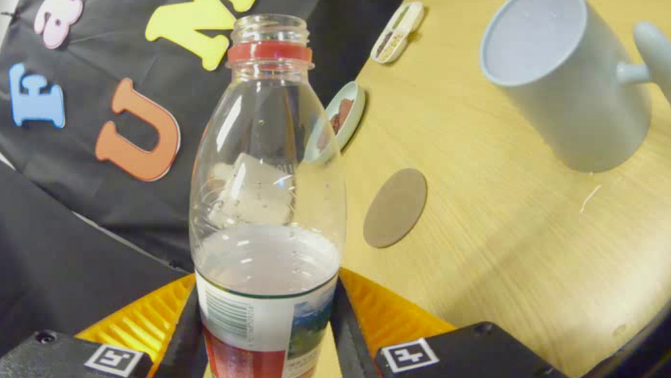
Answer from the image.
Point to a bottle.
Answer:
268,222
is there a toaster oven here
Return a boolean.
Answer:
False
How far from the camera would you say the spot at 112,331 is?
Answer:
80 mm
